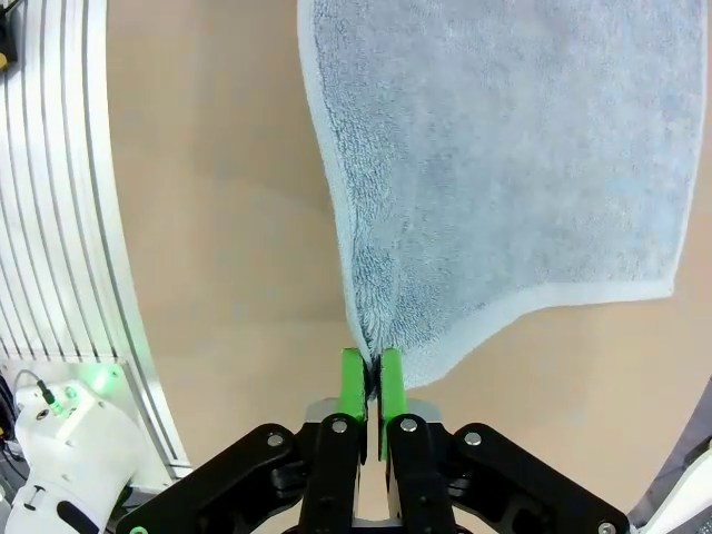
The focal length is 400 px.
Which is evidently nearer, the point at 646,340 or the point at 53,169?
the point at 646,340

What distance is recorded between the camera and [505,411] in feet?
1.04

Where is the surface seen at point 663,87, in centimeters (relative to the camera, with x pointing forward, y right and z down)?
(21.6, 23.0, -14.3)

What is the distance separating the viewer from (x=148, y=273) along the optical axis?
0.24 metres

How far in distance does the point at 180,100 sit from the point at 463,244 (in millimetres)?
189

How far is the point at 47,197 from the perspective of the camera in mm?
341

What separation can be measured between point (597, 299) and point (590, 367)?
2.76 inches

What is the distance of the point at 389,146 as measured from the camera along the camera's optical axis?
7.97 inches

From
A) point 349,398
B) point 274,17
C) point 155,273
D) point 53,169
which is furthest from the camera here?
point 53,169

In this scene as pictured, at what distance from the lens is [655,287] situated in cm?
28.4

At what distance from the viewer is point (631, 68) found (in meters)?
0.21

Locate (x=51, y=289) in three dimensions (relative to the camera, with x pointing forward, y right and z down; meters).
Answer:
(0.382, -0.365, 0.016)

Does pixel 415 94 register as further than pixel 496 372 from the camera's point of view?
No

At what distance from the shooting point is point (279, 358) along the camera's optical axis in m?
0.28

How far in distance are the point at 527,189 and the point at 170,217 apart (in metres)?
0.23

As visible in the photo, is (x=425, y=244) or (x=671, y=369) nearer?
(x=425, y=244)

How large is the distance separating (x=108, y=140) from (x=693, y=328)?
624mm

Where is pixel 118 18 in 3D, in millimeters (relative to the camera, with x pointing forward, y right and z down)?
(176, -145, -156)

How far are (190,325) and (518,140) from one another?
0.25 m

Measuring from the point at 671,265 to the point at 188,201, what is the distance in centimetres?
38.1

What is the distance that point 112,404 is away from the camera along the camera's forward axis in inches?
16.98

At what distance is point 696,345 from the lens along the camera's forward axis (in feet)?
1.06

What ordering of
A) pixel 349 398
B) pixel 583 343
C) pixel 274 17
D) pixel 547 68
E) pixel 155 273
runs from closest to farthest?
pixel 349 398 → pixel 274 17 → pixel 547 68 → pixel 155 273 → pixel 583 343
